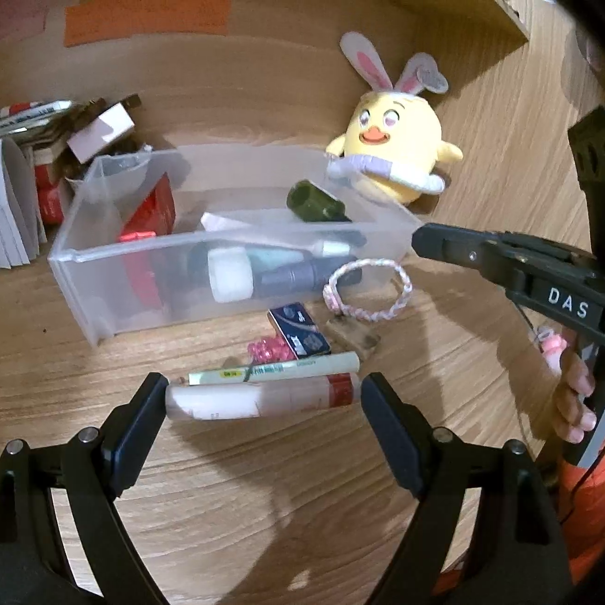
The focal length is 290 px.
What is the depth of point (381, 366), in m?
0.192
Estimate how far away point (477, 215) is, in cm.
31.9
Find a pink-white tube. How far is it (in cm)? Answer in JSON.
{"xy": [278, 398], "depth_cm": 11.0}
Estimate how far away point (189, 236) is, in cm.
14.3
